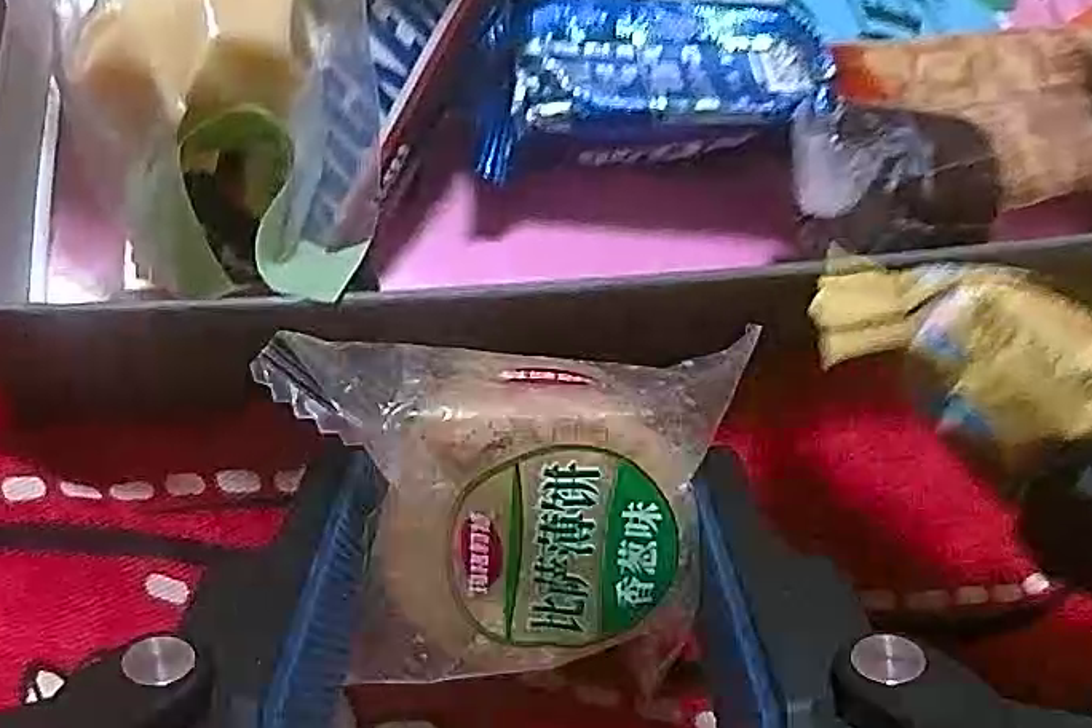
A gripper closing on the green label at (567, 540) needs an opening of about 25 millimetres.
From the green label at (567, 540) to the blue packet at (655, 43) it is 97 millimetres.
In this photo, of the blue packet at (655, 43) and the green label at (567, 540), the more distant one is the blue packet.
